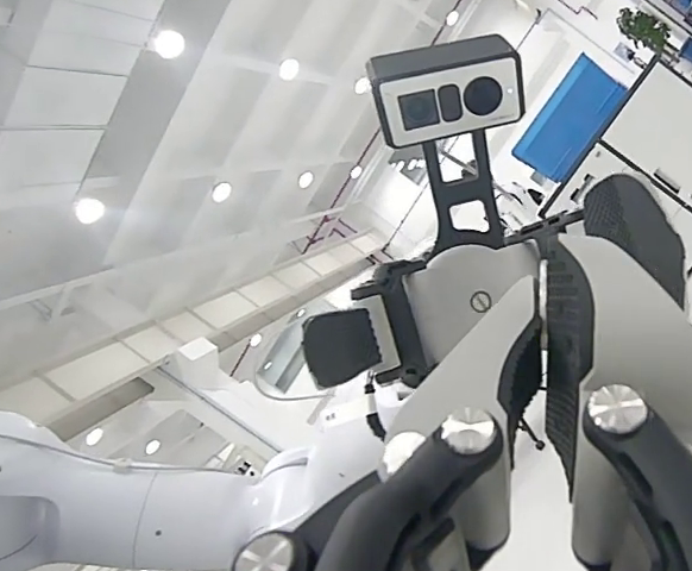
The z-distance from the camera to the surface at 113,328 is 520.9 centimeters.
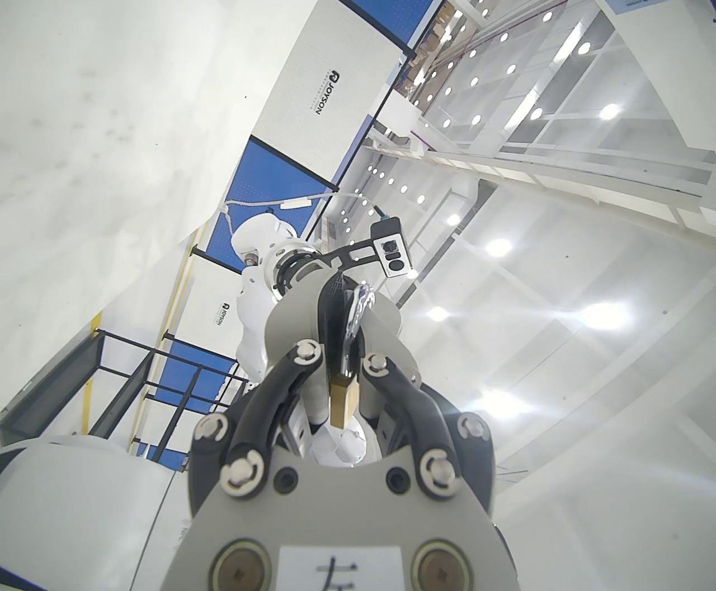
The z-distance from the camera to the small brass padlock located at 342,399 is 12.0 centimeters.
